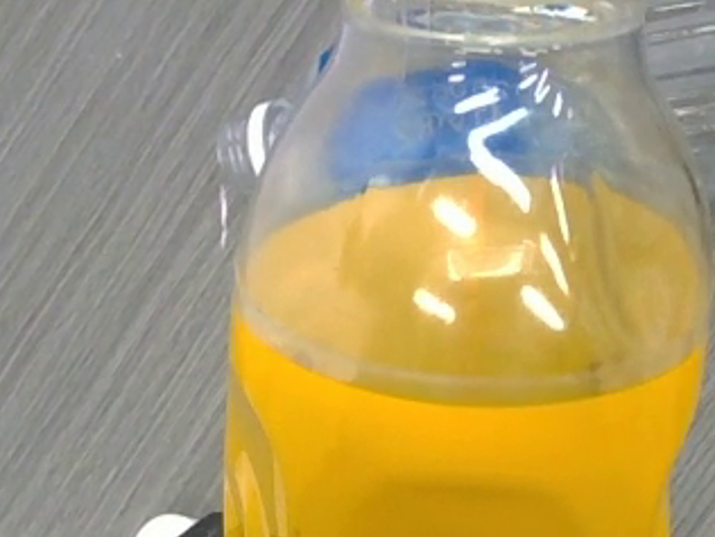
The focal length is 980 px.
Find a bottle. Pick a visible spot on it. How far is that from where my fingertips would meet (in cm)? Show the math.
Where the fingertips would meet: pixel (408, 536), depth ≈ 14.9 cm
Bottle: pixel (474, 309), depth ≈ 7.3 cm
Ahead = object depth − fingertip depth = 7.3 − 14.9 = -7.6 cm
Right of the fingertips ≈ 0.6 cm
Down from the fingertips ≈ -2.6 cm
Straight-line distance = √(ahead² + right² + down²) = √((-7.6)² + 0.6² + (-2.6)²) = 8.1 cm
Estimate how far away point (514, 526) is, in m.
0.078
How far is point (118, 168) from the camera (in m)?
0.398
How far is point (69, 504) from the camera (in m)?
0.377
